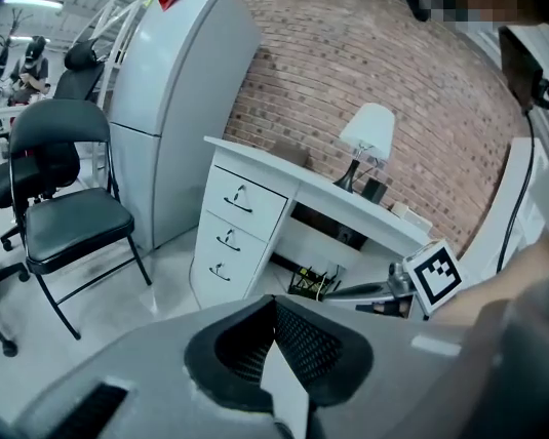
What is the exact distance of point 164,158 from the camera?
0.60 m

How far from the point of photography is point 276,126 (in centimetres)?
91.5

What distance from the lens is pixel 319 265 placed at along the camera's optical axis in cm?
108.1

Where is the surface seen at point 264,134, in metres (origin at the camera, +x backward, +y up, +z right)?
(-0.950, 0.561, -0.067)

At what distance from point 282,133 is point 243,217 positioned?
0.69 m

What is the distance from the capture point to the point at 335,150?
0.88m

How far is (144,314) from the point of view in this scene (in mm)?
497

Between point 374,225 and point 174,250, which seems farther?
point 174,250

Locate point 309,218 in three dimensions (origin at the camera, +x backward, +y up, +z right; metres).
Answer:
(-1.050, 0.004, 0.240)

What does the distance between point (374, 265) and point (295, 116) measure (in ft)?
3.21

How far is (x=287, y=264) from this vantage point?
1.16 m

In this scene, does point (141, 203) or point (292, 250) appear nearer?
point (141, 203)

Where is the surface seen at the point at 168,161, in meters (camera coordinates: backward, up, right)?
(-0.635, 0.280, -0.508)

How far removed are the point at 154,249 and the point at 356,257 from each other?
1.27m

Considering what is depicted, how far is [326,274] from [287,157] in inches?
33.74

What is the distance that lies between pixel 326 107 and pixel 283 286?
3.910ft

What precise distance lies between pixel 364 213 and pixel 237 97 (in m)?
1.08

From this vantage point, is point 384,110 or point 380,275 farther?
point 380,275

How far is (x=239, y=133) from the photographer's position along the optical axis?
98.2 cm

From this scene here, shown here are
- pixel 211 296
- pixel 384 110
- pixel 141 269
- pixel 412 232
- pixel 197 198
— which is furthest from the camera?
pixel 197 198

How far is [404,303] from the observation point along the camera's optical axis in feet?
0.48

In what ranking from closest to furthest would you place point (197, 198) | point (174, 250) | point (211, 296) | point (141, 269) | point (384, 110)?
point (384, 110), point (141, 269), point (211, 296), point (174, 250), point (197, 198)

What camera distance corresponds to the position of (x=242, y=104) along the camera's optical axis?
0.91 metres
